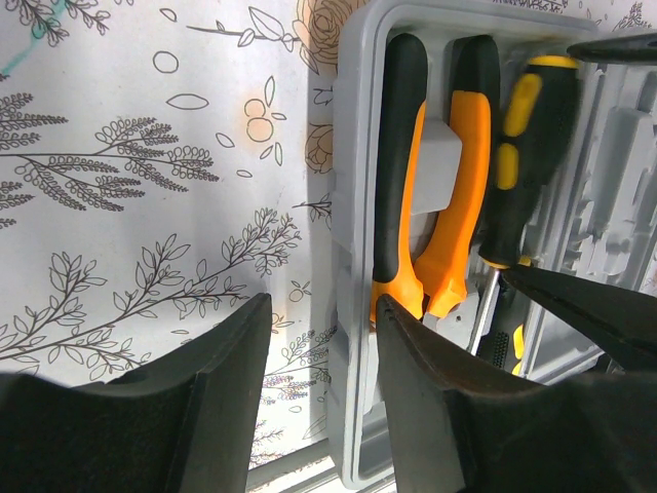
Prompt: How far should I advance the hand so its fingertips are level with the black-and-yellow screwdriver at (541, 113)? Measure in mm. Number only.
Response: 53

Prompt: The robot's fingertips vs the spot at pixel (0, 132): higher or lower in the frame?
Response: lower

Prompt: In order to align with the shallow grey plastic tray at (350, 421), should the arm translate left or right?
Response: right

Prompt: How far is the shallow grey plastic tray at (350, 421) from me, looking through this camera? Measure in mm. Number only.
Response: 165

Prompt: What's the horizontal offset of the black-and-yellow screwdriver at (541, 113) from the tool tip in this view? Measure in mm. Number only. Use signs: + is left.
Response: -83

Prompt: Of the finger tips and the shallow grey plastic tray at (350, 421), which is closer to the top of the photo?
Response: the finger tips

